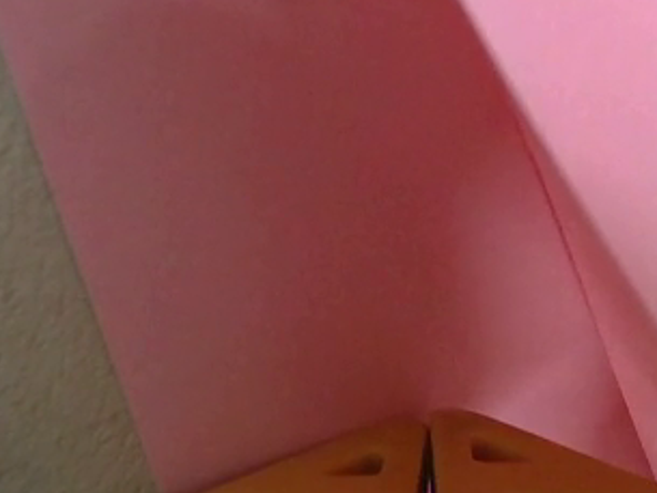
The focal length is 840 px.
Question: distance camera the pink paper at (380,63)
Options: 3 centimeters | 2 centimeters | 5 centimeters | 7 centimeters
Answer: 7 centimeters

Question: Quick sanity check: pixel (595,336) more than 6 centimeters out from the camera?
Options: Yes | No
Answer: Yes

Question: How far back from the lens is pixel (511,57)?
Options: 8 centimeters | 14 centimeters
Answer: 8 centimeters

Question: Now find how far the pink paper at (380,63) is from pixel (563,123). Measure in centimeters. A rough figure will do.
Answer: 3 centimeters

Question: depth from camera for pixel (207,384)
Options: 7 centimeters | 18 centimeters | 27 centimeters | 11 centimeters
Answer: 7 centimeters

